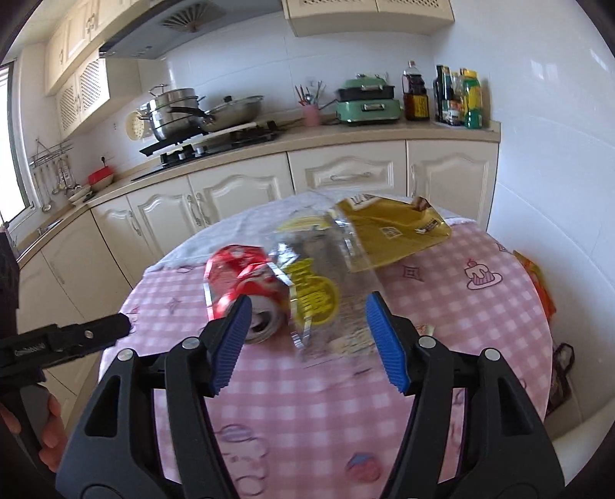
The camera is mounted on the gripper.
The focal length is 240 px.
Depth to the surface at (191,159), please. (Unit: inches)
I'd say 33 in.

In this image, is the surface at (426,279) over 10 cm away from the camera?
Yes.

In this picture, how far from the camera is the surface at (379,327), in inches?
Around 4 in.

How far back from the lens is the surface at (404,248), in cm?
I'd estimate 23 cm.

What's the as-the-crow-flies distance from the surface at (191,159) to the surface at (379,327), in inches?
About 38 in apart.

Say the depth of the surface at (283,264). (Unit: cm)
Somewhere near 20 cm.

